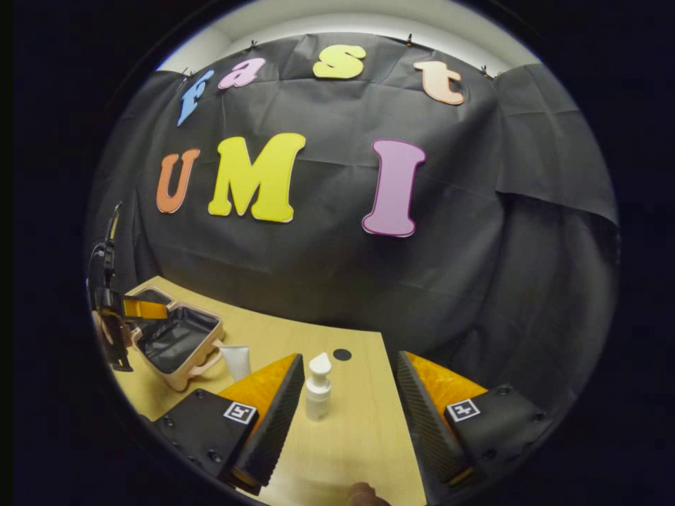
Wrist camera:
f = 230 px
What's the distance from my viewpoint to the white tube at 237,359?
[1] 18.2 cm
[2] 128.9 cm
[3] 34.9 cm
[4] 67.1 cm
[3] 34.9 cm
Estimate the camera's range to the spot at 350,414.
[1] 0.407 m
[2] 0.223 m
[1] 0.407 m
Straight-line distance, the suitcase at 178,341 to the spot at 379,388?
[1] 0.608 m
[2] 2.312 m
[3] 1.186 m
[1] 0.608 m
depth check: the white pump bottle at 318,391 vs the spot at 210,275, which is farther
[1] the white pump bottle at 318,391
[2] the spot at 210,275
[2] the spot at 210,275
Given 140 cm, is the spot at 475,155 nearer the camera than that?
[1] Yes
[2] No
[1] Yes
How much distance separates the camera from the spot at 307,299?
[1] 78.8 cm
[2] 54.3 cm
[1] 78.8 cm
